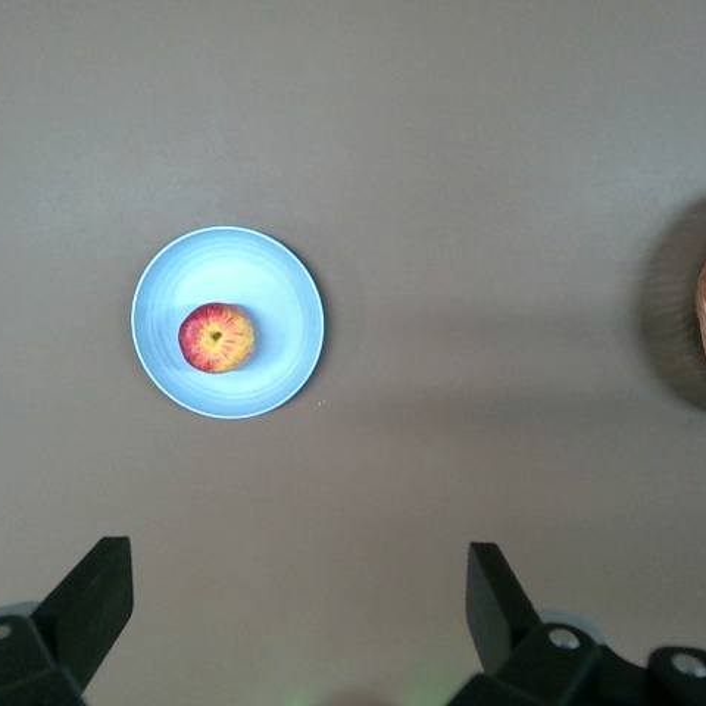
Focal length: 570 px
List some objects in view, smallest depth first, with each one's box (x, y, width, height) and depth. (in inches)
1. red apple: [178, 303, 76, 71]; 21.7 in
2. blue plate: [131, 227, 193, 192]; 23.4 in

